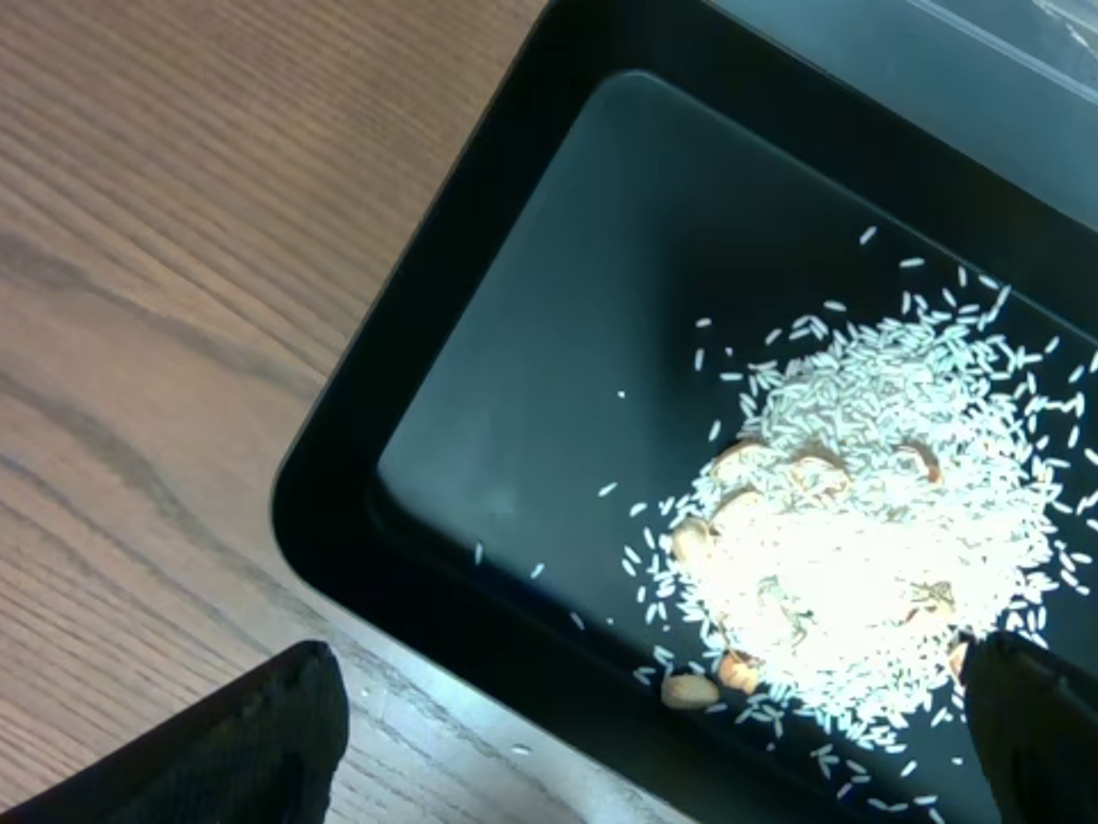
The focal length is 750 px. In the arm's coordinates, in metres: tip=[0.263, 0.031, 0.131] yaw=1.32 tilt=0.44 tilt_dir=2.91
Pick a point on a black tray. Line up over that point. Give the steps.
Black tray: at (680, 172)
Going straight down, the gripper lands at: (649, 513)
Gap right in the image ≈ 0.009 m
Gap up in the image ≈ 0.107 m
Image right, in the arm's axes = (cos(yaw), sin(yaw)) = (cos(1.32), sin(1.32)) = (0.248, 0.969)
Image up, in the arm's axes = (-sin(yaw), cos(yaw)) = (-0.969, 0.248)
Move = gap right × image right + gap up × image up = 0.009 × (0.248, 0.969) + 0.107 × (-0.969, 0.248) = (-0.101, 0.035) m
New position = tip + move = (0.263, 0.031) + (-0.101, 0.035) = (0.162, 0.066) m
Distance to move = √((-0.101)² + 0.035²) = 0.107 m
Lined up before the move (within 0.02 m)? 0.107 ≥ 0.02, so no
